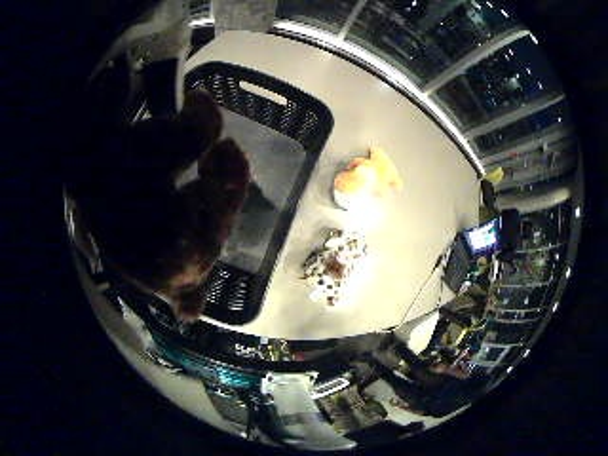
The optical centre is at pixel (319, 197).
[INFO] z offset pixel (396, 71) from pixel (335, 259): 41 in.
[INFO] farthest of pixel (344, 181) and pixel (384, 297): Pixel (384, 297).
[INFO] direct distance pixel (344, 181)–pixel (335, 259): 6 in.
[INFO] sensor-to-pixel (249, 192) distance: 11 in.
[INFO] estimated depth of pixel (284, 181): 12 in.
